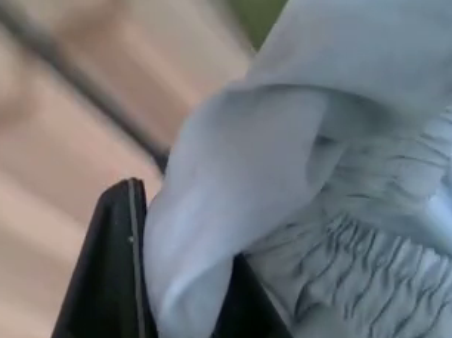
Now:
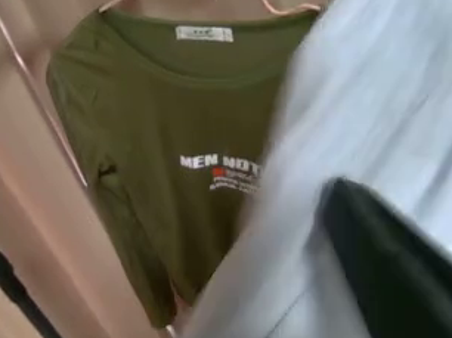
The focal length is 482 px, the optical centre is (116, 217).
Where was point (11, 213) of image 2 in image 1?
[176, 108]
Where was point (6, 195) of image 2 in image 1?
[169, 90]
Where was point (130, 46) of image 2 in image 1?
out of view
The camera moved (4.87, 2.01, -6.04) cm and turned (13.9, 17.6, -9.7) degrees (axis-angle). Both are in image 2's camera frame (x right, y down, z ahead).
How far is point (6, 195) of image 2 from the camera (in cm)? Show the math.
Match in image 1: (169, 90)
Lens distortion: small
Without the rotation = (169, 90) rotated by (-13.9, -17.6, 9.7) degrees = (31, 207)
Parallax in x = 31 - 6 = 25 px
Pixels from centre = 31 - 116 = -85 px
Depth = (focal length · move right - pixels from centre · move ahead) / parallax = (482 · 4.87 - (-85) · (-6.04)) / 25 = (2347.34 - 513.4) / 25 = 1833.94 / 25 = 73.4 cm
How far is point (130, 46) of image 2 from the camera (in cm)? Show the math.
Match in image 1: out of view, so can't triangulate
Depth ≈ 49.4 cm
